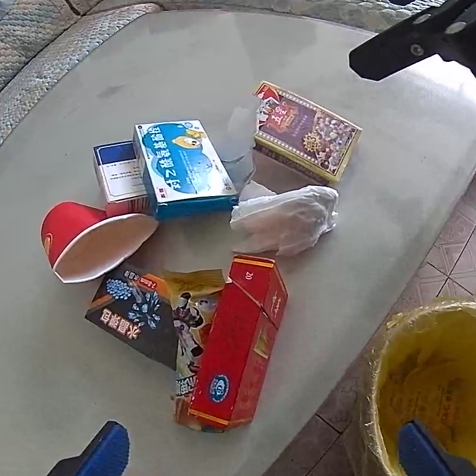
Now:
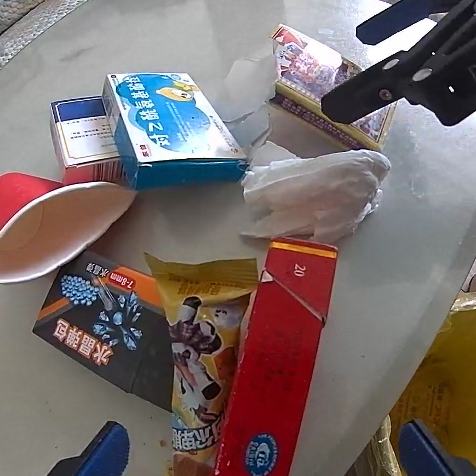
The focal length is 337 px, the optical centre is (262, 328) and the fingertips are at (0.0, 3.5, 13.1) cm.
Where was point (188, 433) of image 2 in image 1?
[184, 381]
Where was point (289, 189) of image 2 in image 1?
[259, 219]
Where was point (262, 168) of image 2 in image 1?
[242, 203]
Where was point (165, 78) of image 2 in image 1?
[180, 127]
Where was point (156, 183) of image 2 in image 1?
[172, 215]
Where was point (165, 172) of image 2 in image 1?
[178, 208]
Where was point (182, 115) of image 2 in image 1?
[191, 162]
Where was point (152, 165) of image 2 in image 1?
[168, 203]
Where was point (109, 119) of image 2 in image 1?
[139, 162]
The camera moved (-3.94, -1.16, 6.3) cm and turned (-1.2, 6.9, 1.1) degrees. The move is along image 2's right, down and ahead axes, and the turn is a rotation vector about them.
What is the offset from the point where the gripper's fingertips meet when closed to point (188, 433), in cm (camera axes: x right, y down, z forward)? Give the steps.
Match in image 1: (184, 381)
Lens distortion: small
Corrected for the turn = (184, 381) rotated by (1.2, -6.9, -1.1) degrees = (141, 377)
Shift in y = 377 − 433 = -56 px
Pixels from centre = 377 − 328 = 49 px
Depth = (focal length × move down − pixels from centre × move ahead) ÷ shift = (337 × (-1.16) − 49 × 6.3) ÷ (-56) = (-390.92 − 308.7) ÷ (-56) = -699.62 ÷ (-56) = 12.5 cm
Right of the camera ≈ -2.9 cm
Down from the camera ≈ 4.1 cm
From the fingertips = (right, down, depth) − fingertips = (-2.9, 4.1, 12.5) − (0.0, 3.5, 13.1) = (-2.9, 0.6, -0.6) cm
Is that point where the fingertips would close? maybe
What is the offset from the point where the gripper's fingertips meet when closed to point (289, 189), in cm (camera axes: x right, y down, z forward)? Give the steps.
Match in image 1: (259, 219)
Lens distortion: small
Corrected for the turn = (259, 219) rotated by (1.2, -6.9, -1.1) degrees = (216, 211)
Shift in x = 216 − 289 = -73 px
Pixels from centre = 216 − 262 = -46 px
Depth = (focal length × move right − pixels from centre × move ahead) ÷ shift = (337 × (-3.94) − (-46) × 6.3) ÷ (-73) = (-1327.78 − (-289.8)) ÷ (-73) = -1037.98 ÷ (-73) = 14.2 cm
Right of the camera ≈ 1.2 cm
Down from the camera ≈ -6.2 cm
From the fingertips = (right, down, depth) − fingertips = (1.2, -6.2, 14.2) − (0.0, 3.5, 13.1) = (1.2, -9.7, 1.1) cm
Is that point where the fingertips would close? no
